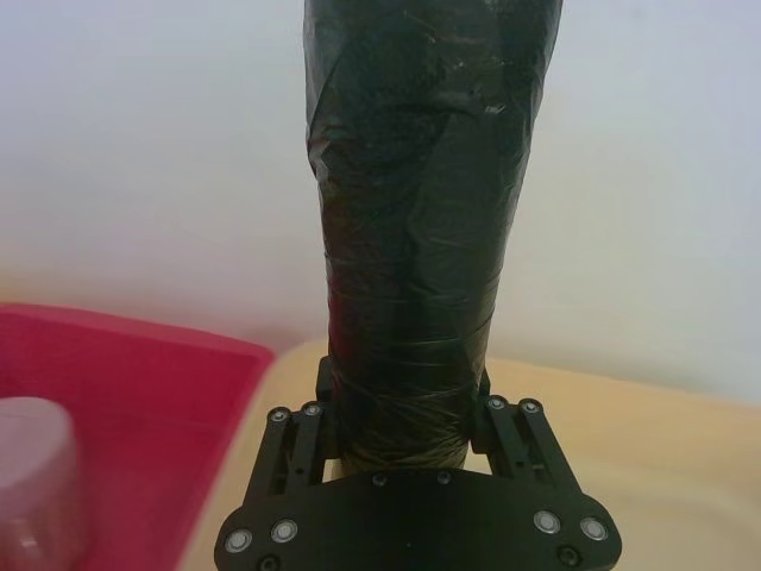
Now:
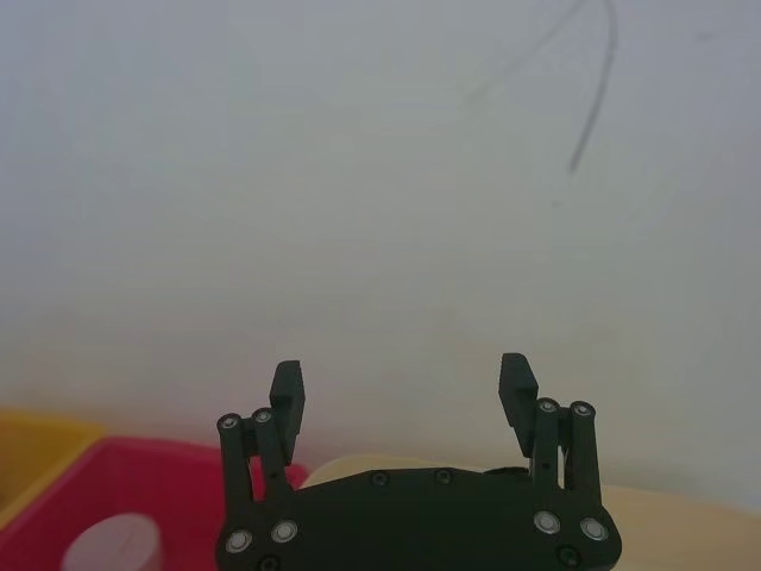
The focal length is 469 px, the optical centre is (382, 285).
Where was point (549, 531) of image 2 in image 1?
on the gripper
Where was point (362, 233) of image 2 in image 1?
hidden
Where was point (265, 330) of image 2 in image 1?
[228, 173]
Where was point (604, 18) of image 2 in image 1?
out of view
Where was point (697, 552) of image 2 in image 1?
[719, 459]
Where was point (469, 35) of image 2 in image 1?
out of view
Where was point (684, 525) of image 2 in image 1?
[713, 430]
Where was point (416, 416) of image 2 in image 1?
hidden
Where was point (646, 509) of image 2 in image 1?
[675, 413]
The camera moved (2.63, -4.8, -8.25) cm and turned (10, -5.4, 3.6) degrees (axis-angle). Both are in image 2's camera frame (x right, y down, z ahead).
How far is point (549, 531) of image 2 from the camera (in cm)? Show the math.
Same point in image 1: it moves with the camera, so can't triangulate
Estimated depth ~ 10.0 cm
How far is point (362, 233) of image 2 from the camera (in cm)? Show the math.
Same point in image 1: hidden, so can't triangulate
Estimated depth ~ 33.7 cm
